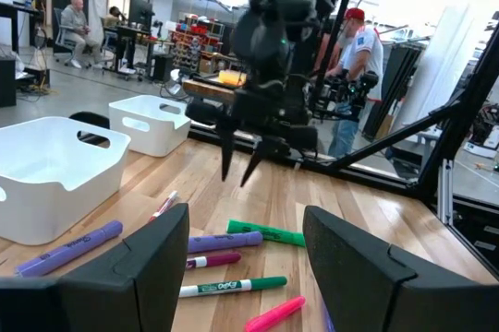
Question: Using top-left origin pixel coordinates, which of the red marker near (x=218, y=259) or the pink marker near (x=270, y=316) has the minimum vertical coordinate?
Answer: the red marker

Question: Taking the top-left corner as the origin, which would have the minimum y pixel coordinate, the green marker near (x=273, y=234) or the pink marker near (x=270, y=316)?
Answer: the green marker

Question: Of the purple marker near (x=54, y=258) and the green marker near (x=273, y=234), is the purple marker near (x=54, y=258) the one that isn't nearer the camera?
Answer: no

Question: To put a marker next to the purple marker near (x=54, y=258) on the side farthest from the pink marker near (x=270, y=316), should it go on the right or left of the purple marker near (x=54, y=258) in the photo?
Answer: left

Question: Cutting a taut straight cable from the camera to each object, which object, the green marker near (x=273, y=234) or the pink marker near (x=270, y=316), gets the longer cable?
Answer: the green marker

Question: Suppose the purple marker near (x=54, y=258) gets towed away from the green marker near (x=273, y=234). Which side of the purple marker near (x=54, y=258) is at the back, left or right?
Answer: right

